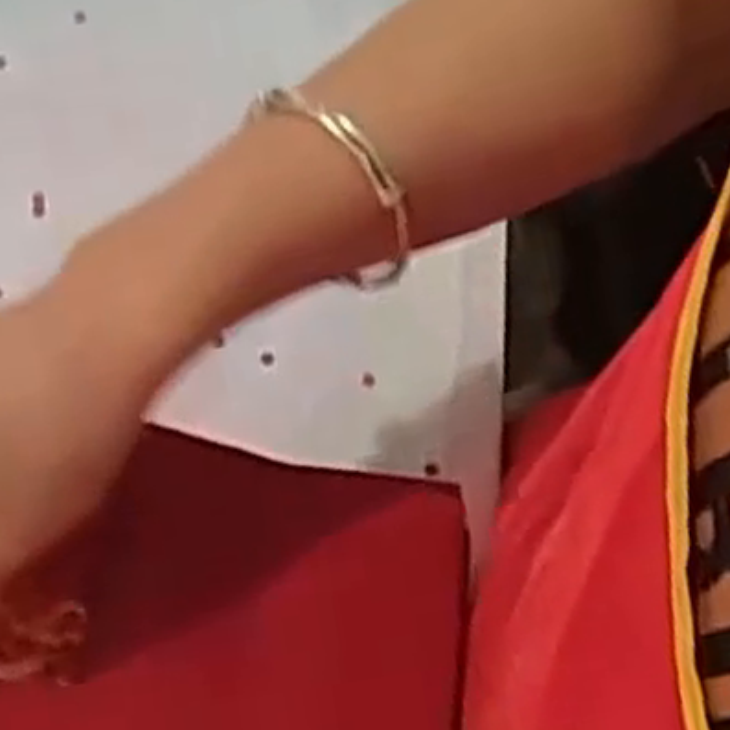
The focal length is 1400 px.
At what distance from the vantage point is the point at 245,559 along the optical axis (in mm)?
427

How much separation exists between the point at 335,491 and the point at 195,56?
0.220 m

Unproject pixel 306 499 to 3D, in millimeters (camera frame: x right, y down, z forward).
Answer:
(-19, 42, 441)

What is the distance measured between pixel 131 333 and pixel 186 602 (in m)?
0.110

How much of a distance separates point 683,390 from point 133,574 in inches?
8.90

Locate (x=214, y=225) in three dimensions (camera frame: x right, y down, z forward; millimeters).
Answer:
(-38, -34, 350)

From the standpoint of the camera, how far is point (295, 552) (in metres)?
0.432

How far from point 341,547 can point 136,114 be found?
0.726 ft

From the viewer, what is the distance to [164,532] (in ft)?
1.385

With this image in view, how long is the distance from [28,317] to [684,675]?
0.191 metres

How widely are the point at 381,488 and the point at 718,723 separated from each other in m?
0.243

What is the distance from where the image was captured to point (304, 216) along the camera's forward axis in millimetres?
356

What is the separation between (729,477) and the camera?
0.733ft

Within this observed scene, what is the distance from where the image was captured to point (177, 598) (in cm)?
41.7

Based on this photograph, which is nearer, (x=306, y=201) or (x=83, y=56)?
(x=306, y=201)

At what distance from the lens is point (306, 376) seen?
524 millimetres

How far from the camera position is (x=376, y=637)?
1.399ft

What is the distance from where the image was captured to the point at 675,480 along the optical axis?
0.758 feet

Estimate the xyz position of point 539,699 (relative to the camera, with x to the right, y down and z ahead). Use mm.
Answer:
(39, 74, 309)
